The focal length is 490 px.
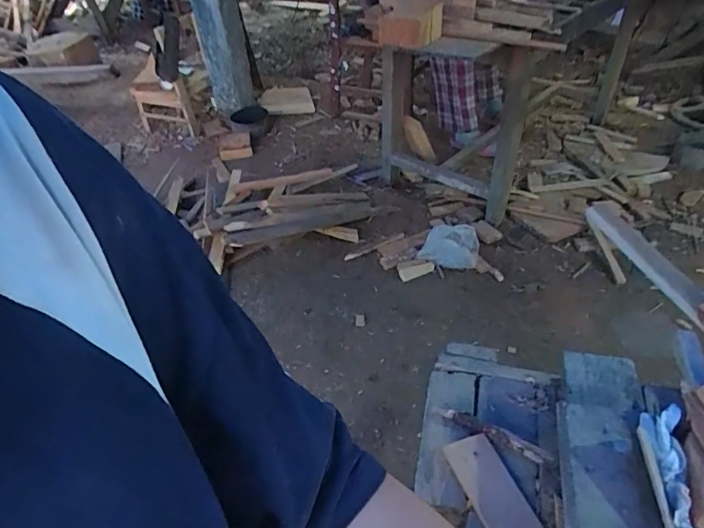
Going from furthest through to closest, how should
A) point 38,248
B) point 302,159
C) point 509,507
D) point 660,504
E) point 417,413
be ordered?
point 302,159 > point 417,413 > point 509,507 > point 660,504 > point 38,248

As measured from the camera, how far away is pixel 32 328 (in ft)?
0.54

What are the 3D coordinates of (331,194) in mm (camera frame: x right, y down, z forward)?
(-85, -284, 1995)

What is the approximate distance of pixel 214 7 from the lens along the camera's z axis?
2520 millimetres

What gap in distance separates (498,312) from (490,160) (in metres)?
0.98

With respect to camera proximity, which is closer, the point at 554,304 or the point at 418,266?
the point at 554,304

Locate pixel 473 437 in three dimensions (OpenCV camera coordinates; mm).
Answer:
(142, 203, 572)

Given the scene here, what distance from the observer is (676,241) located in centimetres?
190.7

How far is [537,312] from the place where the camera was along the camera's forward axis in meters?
1.58

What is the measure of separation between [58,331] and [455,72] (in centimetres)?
233.0

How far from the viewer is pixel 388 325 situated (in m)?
1.53

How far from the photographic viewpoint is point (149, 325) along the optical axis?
0.21 metres

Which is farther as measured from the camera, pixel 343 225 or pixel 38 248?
pixel 343 225

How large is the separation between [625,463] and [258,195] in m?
1.78

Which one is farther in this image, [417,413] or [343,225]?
[343,225]

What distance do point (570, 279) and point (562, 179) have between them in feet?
2.07

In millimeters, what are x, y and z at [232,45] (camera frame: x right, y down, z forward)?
(-653, -1191, 2667)

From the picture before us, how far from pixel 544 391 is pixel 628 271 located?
1345 mm

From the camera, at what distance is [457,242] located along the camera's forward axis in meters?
1.81

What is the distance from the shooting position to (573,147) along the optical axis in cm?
249.9

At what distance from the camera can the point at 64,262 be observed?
0.18 m

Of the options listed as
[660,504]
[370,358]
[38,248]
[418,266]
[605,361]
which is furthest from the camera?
[418,266]

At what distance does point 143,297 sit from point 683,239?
2.22 metres
